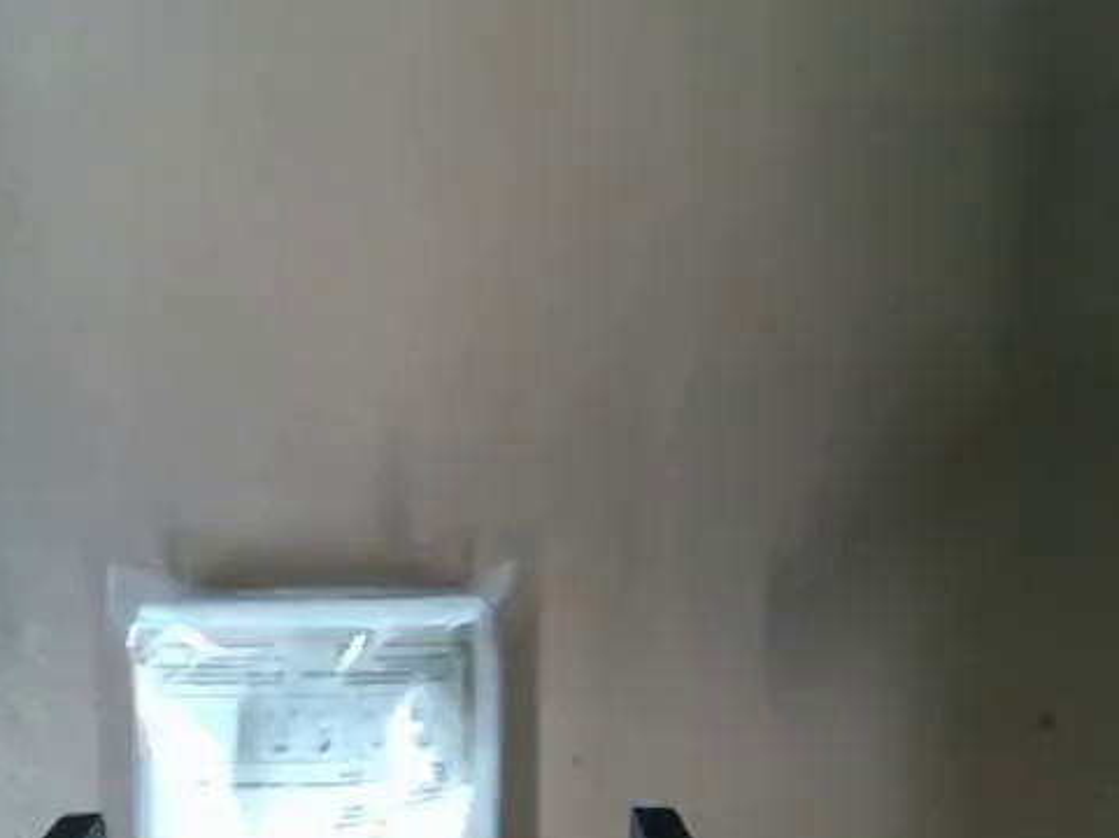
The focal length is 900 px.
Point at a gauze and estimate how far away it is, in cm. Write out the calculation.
Pixel: (312, 815)
Endpoints: (138, 820), (499, 820)
Size in pixels = 499 - 138 = 361 px
Real size ~ 7.8 cm
Distance from the camera = focal length * real size / size in pixels = 900 * 7.8 / 361 = 19.4 cm
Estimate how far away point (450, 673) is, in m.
0.194
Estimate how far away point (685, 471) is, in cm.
19.4
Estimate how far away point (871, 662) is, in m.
0.197
